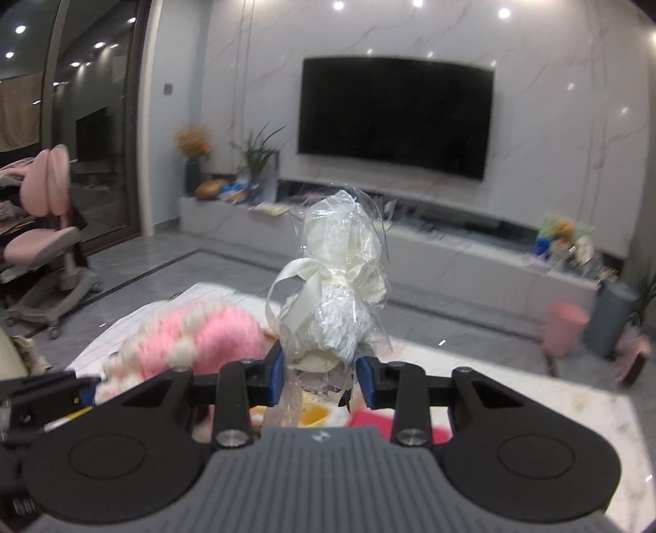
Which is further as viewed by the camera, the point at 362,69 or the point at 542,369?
the point at 362,69

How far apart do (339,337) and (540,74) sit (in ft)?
6.470

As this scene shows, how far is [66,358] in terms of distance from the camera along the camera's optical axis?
923 mm

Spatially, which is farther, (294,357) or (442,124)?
(442,124)

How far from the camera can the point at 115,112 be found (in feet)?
5.672

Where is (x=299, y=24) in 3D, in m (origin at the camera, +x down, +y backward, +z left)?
(-1.732, -1.582, 0.165)

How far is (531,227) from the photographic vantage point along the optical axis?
1515 millimetres

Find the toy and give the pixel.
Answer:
[197,335]

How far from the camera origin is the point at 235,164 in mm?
2219

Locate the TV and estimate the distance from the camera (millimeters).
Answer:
(395,117), 1532 millimeters

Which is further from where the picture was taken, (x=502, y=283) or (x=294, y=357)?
(x=502, y=283)

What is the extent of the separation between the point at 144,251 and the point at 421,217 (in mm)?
1943

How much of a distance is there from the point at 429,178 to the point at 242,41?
175.2 cm

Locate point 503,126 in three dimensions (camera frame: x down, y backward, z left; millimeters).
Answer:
(-849, -1369, -1015)

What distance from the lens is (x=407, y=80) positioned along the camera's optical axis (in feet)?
4.634

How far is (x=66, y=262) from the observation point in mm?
1275

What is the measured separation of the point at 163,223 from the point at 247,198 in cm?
88.2

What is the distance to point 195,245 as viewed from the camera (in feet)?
6.982

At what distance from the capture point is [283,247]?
2.006m
